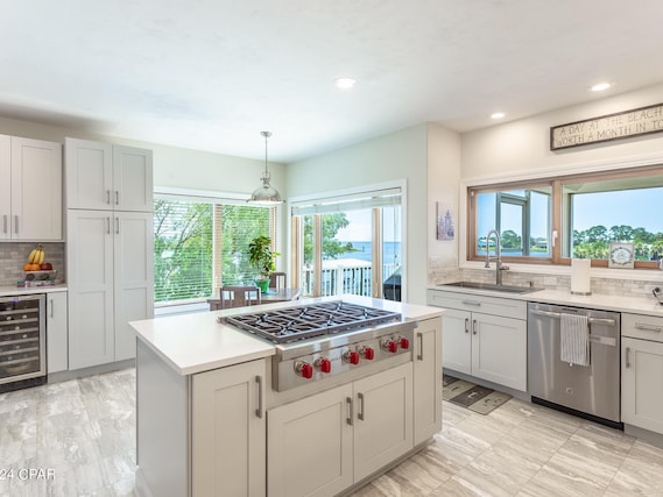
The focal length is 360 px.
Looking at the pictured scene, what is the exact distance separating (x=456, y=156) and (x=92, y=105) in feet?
12.3

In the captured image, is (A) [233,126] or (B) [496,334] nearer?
(B) [496,334]

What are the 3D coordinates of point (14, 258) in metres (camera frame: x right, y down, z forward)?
(-3.35, 0.11, 3.95)

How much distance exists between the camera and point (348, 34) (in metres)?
2.21

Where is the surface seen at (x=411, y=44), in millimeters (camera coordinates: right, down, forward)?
(520, -1314, 2320)

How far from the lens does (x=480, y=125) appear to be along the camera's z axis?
3.90 m

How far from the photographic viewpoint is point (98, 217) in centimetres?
393

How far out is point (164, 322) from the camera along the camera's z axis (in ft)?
7.09

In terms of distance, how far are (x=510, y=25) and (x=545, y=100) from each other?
1.43 m

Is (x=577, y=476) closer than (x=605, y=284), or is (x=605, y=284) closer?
(x=577, y=476)

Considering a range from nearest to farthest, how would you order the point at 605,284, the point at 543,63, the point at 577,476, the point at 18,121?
the point at 577,476, the point at 543,63, the point at 605,284, the point at 18,121

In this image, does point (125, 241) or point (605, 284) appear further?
point (125, 241)

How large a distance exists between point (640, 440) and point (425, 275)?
6.87 ft

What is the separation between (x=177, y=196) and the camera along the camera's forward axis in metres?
5.03

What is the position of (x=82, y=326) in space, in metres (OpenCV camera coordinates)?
(-2.56, 0.80, 3.82)

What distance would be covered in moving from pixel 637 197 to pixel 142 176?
4933 mm

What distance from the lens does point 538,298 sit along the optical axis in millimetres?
3038

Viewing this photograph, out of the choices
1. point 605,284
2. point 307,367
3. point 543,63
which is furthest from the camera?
point 605,284

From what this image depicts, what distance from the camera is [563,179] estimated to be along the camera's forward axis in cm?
345

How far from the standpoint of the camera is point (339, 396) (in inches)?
73.7

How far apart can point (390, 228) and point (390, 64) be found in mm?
2173

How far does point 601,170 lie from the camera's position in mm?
3172

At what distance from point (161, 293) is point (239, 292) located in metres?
1.93
